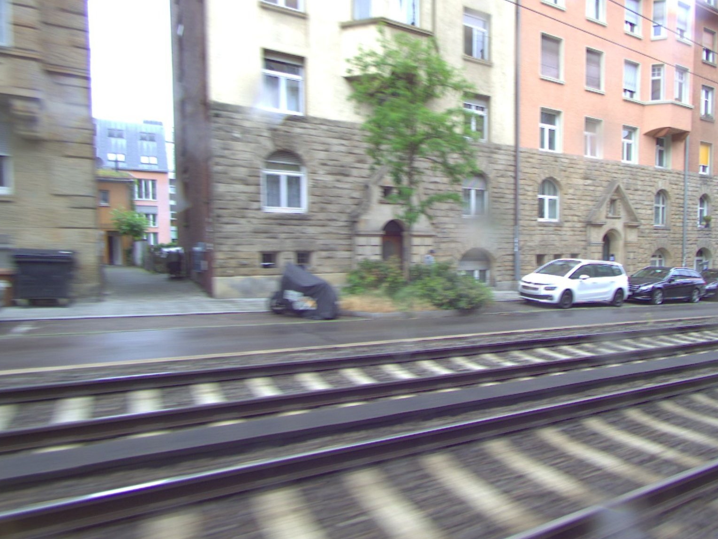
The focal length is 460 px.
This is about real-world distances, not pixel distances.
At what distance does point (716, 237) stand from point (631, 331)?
25753mm

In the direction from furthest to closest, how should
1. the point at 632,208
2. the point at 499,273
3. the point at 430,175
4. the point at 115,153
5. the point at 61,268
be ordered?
the point at 115,153 > the point at 632,208 > the point at 499,273 > the point at 430,175 > the point at 61,268

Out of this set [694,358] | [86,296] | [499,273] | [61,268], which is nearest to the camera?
[694,358]

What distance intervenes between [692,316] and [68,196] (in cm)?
1759

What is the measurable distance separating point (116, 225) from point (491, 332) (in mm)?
30655

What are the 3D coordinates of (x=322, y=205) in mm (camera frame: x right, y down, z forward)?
(-1266, -2162, 16513)

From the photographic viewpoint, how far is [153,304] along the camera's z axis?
14115mm

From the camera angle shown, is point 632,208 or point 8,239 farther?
point 632,208

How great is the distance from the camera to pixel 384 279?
537 inches

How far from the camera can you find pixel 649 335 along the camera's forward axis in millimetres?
9881

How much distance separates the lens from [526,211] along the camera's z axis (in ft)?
68.7

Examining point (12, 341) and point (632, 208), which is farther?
point (632, 208)

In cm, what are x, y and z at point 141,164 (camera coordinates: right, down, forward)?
(-2534, -1189, 5649)

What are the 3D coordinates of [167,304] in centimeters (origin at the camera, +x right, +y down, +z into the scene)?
(-559, 98, 1406)

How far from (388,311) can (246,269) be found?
18.0 feet

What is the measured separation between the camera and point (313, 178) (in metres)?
16.4

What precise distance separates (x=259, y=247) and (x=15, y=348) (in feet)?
26.0

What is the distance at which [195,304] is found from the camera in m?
14.1

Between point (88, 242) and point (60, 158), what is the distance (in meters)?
2.25

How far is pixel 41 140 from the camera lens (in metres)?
12.9

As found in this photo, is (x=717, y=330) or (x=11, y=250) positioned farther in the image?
(x=11, y=250)

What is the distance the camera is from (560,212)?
2197 centimetres

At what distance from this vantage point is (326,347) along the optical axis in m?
7.70
